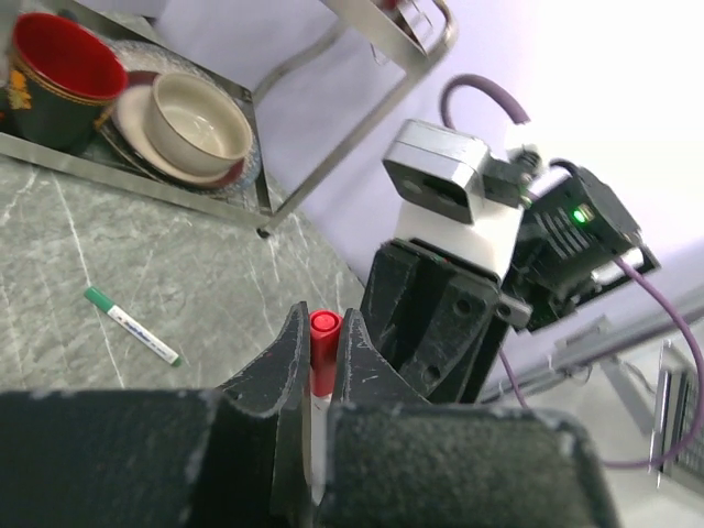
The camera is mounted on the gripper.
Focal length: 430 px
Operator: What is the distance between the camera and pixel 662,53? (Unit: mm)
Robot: 593 mm.
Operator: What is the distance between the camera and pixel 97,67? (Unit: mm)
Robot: 478 mm.
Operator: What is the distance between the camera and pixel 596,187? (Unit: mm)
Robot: 237 mm.
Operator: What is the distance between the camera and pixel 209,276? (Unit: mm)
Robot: 581 mm.
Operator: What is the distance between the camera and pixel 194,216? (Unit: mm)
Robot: 622 mm.
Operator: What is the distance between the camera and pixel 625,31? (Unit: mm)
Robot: 600 mm.
